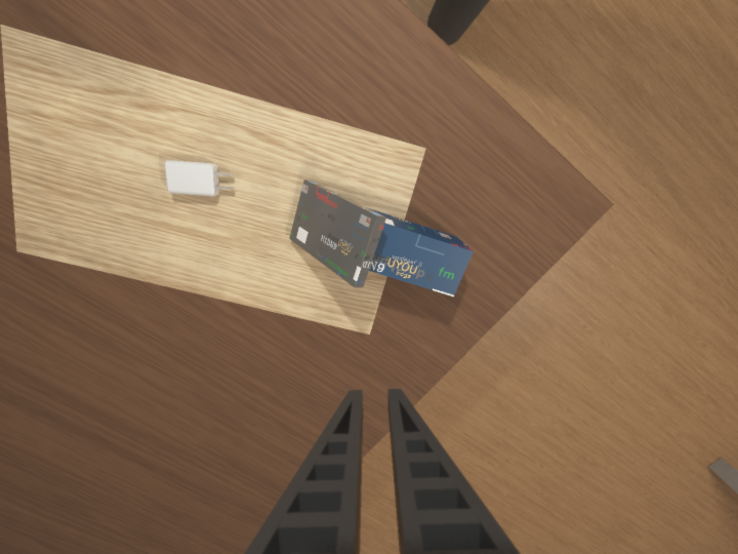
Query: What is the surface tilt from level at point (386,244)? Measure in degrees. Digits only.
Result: 0
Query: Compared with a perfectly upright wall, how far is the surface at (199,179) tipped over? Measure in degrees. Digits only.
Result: 90
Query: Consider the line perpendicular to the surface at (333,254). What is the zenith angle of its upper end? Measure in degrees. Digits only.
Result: 48
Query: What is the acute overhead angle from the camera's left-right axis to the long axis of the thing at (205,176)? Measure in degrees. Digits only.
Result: 4
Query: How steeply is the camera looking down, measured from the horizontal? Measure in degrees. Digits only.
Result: 71
